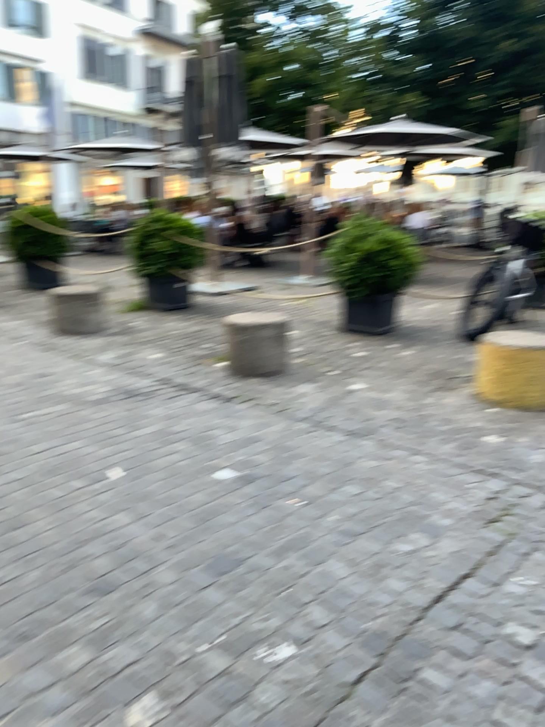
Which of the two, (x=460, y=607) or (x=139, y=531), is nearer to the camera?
(x=460, y=607)

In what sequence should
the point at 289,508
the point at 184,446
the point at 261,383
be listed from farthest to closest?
1. the point at 261,383
2. the point at 184,446
3. the point at 289,508

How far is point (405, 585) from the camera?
206 centimetres

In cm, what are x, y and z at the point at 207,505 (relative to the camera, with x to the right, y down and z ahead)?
(-27, 64, 258)

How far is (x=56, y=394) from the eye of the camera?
13.2 ft

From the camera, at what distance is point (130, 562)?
2.16 meters

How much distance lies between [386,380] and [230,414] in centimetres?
120

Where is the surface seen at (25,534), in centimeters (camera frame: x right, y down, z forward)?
(-96, 70, 237)

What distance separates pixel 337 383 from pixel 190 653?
2745 millimetres

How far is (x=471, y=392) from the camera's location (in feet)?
13.4

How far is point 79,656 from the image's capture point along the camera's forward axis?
5.64 ft

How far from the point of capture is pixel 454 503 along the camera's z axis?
2598 millimetres

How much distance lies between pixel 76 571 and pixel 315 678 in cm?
94

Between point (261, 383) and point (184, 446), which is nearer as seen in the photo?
point (184, 446)

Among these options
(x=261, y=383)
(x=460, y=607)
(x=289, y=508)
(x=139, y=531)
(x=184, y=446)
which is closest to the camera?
(x=460, y=607)

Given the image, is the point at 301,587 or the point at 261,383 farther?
the point at 261,383

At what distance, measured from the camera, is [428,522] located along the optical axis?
2.46 metres

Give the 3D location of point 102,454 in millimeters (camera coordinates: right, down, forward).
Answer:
(-868, 507, 3111)

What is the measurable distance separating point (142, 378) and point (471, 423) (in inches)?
93.8

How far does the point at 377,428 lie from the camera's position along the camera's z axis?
3.59m

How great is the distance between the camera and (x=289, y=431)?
3543 mm

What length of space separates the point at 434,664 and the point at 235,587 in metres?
0.67

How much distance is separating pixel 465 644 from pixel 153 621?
0.93m
